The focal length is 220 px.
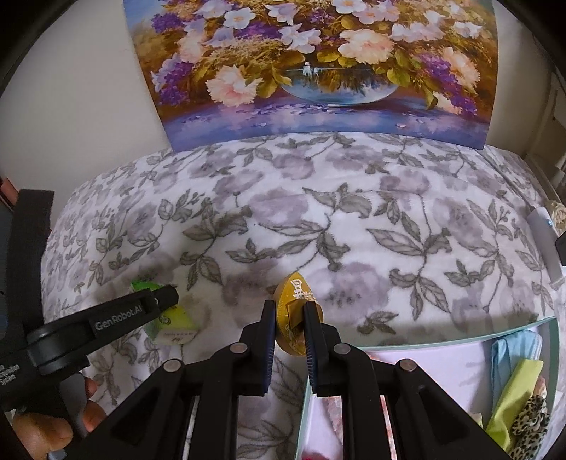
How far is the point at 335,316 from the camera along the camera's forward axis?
0.564 ft

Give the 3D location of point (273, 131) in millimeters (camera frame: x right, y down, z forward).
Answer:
(-20, -190, 314)

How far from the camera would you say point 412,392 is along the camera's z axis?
48 mm

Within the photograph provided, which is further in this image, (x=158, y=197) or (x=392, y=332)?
(x=158, y=197)

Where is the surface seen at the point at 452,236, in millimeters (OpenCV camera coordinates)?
(181, -14, 187)

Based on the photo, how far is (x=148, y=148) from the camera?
0.397 metres

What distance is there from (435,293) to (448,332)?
1.53 inches

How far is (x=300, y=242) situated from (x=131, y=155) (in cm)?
50.5

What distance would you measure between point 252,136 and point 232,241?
0.673 feet

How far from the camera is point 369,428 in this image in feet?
0.127

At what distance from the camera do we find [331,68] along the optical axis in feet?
0.723

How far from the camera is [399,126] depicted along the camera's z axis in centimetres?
27.0

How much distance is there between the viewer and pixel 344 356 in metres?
0.071

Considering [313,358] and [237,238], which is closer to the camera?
[313,358]

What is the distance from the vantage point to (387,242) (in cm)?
19.8

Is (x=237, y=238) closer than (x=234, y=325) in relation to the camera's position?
No

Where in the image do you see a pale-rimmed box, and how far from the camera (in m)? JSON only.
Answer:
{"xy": [460, 343], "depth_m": 0.124}

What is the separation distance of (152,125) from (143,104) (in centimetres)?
5.7

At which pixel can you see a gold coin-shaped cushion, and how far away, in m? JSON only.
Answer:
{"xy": [297, 293], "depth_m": 0.118}

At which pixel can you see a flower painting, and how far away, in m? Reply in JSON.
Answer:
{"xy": [318, 71], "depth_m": 0.227}
